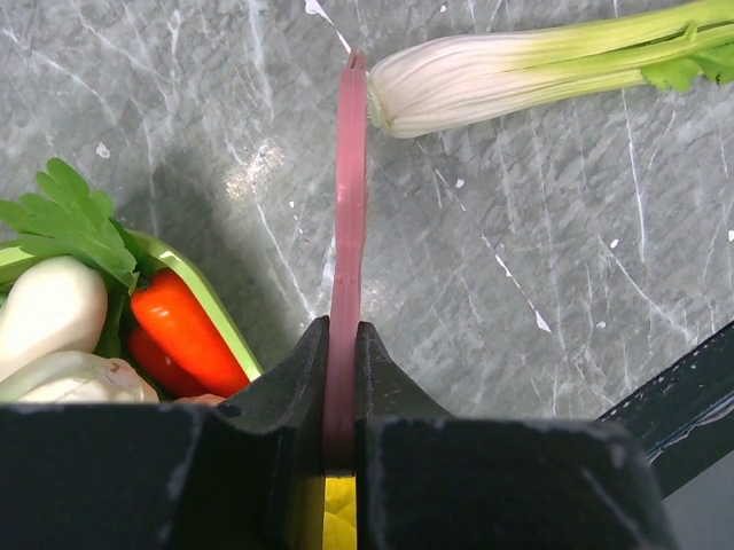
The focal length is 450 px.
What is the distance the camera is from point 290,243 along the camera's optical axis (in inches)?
13.42

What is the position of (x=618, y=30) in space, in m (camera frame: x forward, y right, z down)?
(0.296, 0.169, -0.165)

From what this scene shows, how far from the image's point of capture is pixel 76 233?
0.747ft

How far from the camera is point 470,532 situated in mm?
30

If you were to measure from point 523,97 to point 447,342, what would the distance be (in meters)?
0.19

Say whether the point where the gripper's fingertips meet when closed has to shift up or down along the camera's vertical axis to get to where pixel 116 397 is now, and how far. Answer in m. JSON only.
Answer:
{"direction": "down", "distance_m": 0.043}

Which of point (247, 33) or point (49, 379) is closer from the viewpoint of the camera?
point (49, 379)

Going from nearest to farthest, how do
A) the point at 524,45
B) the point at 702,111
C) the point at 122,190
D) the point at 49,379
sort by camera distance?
the point at 49,379 → the point at 524,45 → the point at 122,190 → the point at 702,111

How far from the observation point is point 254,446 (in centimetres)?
4.6

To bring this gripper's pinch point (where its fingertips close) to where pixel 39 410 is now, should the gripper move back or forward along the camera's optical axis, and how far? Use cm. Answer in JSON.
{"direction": "back", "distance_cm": 11.4}

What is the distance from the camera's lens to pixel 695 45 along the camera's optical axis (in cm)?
30.1

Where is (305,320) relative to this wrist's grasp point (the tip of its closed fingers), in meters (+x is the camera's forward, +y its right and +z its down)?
(0.208, -0.042, 0.016)

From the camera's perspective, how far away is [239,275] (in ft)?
1.12

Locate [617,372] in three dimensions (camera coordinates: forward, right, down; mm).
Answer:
(400, 227, 85)

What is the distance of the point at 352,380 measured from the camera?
0.301 ft

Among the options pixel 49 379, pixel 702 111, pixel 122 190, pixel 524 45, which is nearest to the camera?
pixel 49 379

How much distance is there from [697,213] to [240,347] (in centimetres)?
37.8

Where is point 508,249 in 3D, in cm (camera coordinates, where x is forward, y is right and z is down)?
(36.0, 11.5, -2.3)

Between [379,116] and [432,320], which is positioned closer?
[379,116]

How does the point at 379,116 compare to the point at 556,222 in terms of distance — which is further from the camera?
the point at 556,222

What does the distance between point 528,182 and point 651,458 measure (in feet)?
0.97

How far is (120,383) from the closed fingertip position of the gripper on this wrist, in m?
0.15

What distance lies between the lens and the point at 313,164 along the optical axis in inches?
12.92

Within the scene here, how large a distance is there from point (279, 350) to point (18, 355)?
0.17 metres

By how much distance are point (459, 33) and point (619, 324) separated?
274mm

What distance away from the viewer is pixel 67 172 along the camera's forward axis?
19.5 cm

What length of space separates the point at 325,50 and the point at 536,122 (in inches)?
6.46
